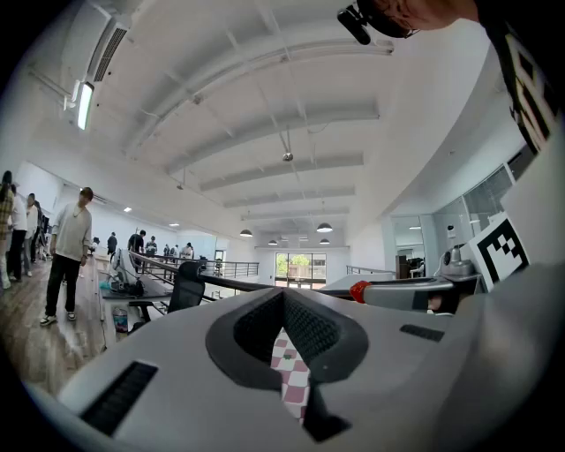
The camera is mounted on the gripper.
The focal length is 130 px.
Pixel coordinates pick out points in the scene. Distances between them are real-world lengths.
Between pixel [387, 301] and pixel [258, 121], what's the distance?
Somewhere around 3.1 m.

Which is closer: pixel [299, 166], pixel [258, 121]?
Pixel [258, 121] is closest.

From where this photo was taken, how far away is pixel [238, 189]?
4.9 m, roughly.

